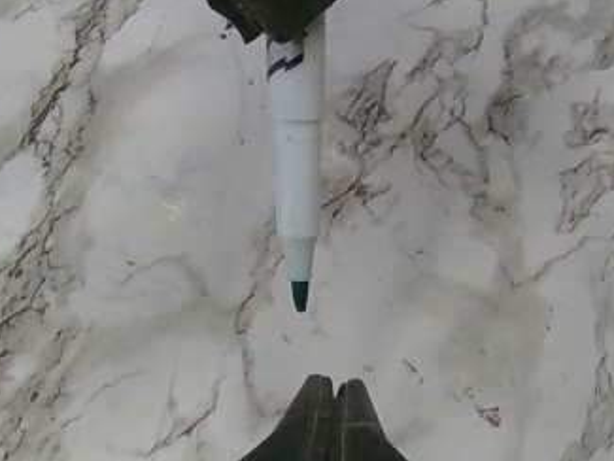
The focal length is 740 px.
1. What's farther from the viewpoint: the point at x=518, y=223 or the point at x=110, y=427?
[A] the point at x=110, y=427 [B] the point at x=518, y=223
B
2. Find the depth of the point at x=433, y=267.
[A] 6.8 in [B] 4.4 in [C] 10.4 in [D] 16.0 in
C
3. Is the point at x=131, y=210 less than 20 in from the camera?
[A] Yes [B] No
A
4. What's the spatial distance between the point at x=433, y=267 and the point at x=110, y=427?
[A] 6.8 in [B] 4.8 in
B
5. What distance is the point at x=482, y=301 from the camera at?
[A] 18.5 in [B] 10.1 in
B
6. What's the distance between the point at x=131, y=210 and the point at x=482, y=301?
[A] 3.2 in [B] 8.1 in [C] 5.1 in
C
